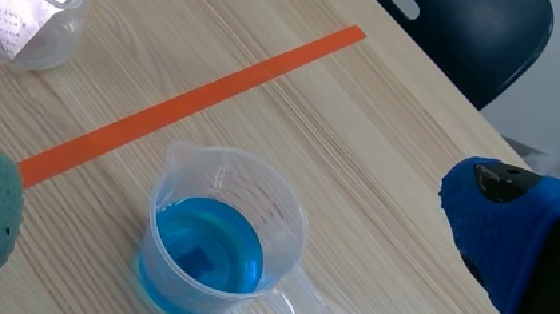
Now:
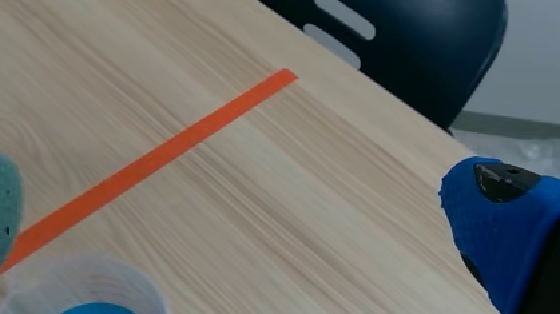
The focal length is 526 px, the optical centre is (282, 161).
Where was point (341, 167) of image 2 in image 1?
[400, 128]
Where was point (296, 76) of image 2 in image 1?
[365, 35]
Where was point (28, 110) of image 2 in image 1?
[125, 3]
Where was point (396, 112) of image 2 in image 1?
[446, 91]
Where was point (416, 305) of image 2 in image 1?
[455, 260]
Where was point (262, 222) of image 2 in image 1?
[334, 160]
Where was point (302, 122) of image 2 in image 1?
[369, 79]
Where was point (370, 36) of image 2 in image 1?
[414, 16]
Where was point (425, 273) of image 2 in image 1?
hidden
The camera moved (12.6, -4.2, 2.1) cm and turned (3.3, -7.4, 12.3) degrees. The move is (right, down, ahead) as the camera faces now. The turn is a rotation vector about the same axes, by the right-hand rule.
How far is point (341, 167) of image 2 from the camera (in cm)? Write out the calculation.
Same point in image 1: (400, 128)
Lens distortion: small
Without the rotation = (400, 128) rotated by (-3.3, 7.4, -12.3) degrees = (466, 125)
Disparity in x = 466 - 341 = 125 px
Pixels from centre = 466 - 282 = 184 px
Depth = (focal length * move right - pixels from centre * move ahead) / disparity = (526 * 12.6 - 184 * 2.1) / 125 = (6627.6 - 386.4) / 125 = 6241.2 / 125 = 49.9 cm
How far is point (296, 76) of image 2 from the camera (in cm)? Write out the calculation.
Same point in image 1: (365, 35)
Lens distortion: small
Without the rotation = (365, 35) rotated by (-3.3, 7.4, -12.3) degrees = (408, 41)
Disparity in x = 408 - 296 = 112 px
Pixels from centre = 408 - 282 = 126 px
Depth = (focal length * move right - pixels from centre * move ahead) / disparity = (526 * 12.6 - 126 * 2.1) / 112 = (6627.6 - 264.6) / 112 = 6363 / 112 = 56.8 cm
